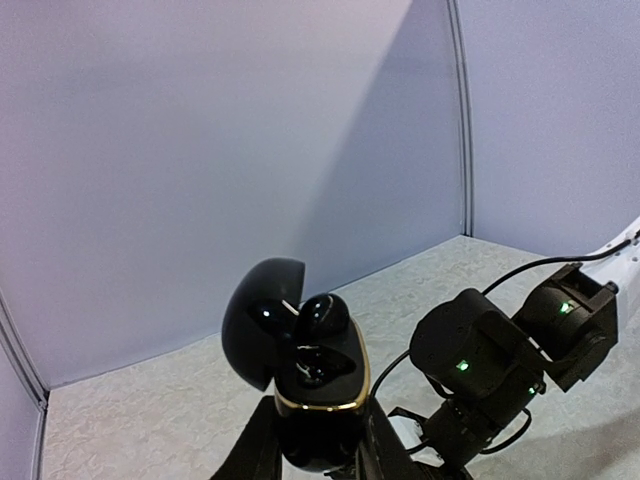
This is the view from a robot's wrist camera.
* **lens-to-pixel [349, 86] distance:** 69.1 cm
* **charging case visible:** 1
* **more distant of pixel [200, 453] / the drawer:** drawer not visible
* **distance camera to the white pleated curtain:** white pleated curtain not found
